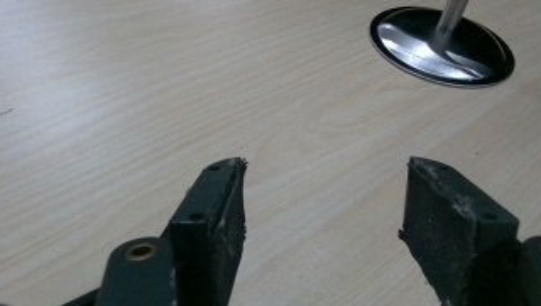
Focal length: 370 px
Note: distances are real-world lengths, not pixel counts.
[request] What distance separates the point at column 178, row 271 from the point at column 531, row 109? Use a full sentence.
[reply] The point at column 178, row 271 and the point at column 531, row 109 are 35.4 centimetres apart.
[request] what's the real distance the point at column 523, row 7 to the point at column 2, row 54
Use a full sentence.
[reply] In the real scene, the point at column 523, row 7 and the point at column 2, row 54 are separated by 56.3 centimetres, point to point.
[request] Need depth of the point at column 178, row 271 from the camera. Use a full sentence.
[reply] The depth of the point at column 178, row 271 is 7.3 centimetres.
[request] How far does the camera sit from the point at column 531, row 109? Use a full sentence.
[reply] The point at column 531, row 109 has a depth from the camera of 31.3 centimetres.
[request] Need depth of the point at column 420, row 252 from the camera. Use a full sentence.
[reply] The point at column 420, row 252 appears at a camera distance of 9.1 centimetres.
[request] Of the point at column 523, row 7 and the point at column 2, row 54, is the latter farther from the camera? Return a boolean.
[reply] false
